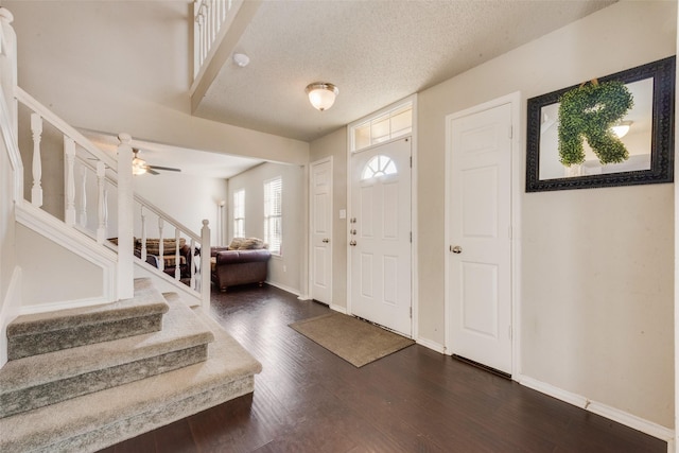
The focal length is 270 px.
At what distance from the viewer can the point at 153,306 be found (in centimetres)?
192

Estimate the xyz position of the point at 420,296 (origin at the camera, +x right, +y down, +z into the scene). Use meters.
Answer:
(0.80, 0.69, 2.70)

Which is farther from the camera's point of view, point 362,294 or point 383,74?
point 362,294

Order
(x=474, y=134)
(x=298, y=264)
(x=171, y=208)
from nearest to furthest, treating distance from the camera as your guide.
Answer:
(x=474, y=134)
(x=298, y=264)
(x=171, y=208)

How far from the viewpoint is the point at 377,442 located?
1.47 meters

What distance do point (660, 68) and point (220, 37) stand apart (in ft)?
9.76

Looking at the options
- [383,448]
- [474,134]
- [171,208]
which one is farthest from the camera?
[171,208]

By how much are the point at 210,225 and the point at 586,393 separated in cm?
830

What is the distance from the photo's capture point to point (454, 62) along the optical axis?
86.4 inches

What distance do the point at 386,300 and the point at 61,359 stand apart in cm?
258

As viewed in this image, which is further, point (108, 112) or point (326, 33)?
point (108, 112)

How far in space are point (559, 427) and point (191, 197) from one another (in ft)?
27.3

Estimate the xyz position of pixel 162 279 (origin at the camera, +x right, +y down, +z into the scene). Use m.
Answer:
(-1.88, 0.56, 2.91)

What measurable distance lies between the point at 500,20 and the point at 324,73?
131cm

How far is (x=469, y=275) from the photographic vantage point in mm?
2312

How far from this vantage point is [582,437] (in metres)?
1.50

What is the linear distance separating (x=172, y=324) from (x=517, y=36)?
10.7 ft

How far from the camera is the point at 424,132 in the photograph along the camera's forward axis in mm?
2646

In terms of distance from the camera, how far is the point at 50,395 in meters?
1.47

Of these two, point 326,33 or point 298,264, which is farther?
point 298,264

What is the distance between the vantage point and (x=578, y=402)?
5.76 ft

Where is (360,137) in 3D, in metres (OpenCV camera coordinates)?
(0.26, -1.13, 3.46)

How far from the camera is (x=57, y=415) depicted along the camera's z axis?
139 cm
